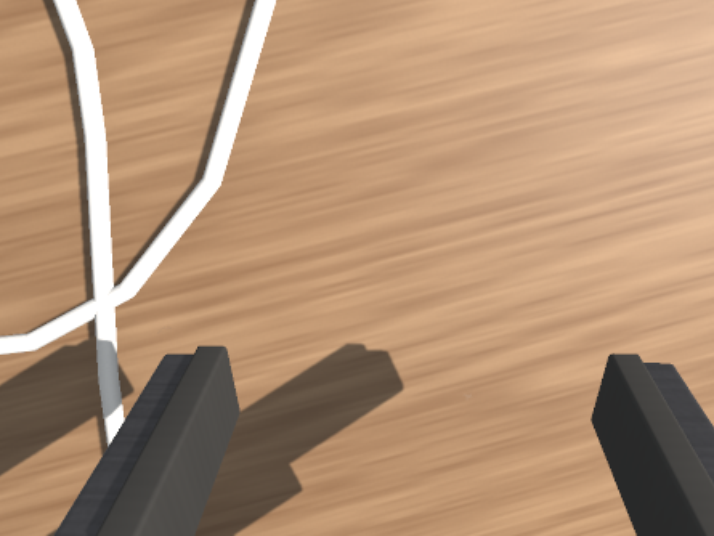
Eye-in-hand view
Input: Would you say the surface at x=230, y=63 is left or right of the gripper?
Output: Left
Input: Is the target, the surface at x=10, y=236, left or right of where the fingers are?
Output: Left
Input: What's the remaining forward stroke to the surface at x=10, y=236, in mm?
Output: Approx. 36 mm
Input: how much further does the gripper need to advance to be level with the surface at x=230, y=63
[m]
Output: Approx. 0.056 m
